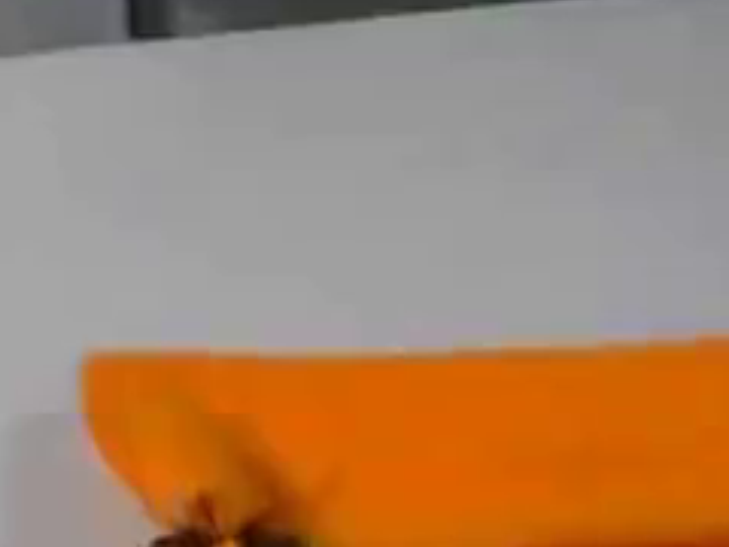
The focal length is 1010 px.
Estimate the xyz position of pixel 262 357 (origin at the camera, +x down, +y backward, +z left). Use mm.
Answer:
(25, -305, 32)

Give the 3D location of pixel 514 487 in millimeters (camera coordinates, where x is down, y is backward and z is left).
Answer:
(53, -258, -36)

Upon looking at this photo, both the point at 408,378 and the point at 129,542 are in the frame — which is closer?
the point at 129,542

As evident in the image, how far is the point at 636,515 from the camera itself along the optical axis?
0.824ft

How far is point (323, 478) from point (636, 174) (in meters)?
0.22

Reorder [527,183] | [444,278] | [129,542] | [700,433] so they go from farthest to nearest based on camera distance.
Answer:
[527,183], [444,278], [700,433], [129,542]

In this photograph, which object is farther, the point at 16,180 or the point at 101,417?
the point at 16,180

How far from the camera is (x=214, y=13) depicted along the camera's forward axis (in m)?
1.55

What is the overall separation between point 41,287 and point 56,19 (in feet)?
4.89

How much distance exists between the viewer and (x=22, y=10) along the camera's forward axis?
1.69 metres

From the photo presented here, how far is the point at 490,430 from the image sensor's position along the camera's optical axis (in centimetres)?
27.8

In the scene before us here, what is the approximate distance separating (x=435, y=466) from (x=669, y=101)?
0.28 m

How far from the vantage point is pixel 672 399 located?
0.956 feet

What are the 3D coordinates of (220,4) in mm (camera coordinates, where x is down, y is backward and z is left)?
(-415, -1550, 226)

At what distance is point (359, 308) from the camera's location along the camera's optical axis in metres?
0.34

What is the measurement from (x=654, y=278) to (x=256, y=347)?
134 millimetres

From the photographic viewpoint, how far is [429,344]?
0.32 meters

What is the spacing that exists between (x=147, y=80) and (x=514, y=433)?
337 millimetres

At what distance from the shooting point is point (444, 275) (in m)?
0.36

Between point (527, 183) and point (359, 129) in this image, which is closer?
point (527, 183)

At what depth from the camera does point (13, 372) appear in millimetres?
304

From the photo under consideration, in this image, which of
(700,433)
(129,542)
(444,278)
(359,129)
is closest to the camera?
(129,542)

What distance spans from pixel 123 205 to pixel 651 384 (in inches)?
8.57
